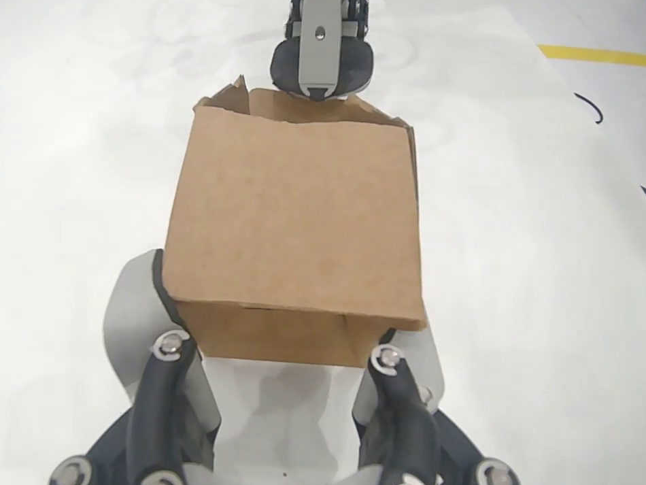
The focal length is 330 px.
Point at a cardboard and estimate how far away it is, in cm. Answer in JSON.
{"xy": [291, 256], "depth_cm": 9.9}
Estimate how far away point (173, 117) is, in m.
0.231
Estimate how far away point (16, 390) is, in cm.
14.6
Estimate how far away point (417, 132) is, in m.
0.239
